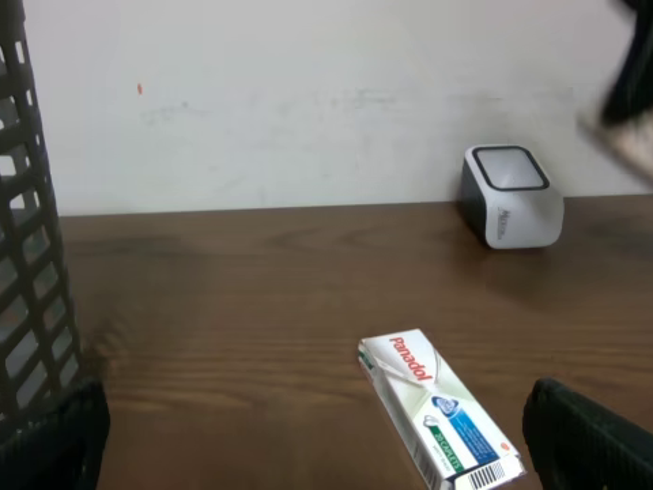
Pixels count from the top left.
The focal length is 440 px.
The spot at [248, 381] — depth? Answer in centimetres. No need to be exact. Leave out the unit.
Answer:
34
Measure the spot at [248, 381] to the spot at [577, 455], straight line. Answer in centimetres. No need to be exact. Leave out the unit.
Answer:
29
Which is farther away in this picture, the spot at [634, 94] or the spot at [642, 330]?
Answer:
spot at [642, 330]
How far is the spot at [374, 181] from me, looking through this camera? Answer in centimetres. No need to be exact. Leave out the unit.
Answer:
62
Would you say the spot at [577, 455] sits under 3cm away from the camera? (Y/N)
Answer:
N.
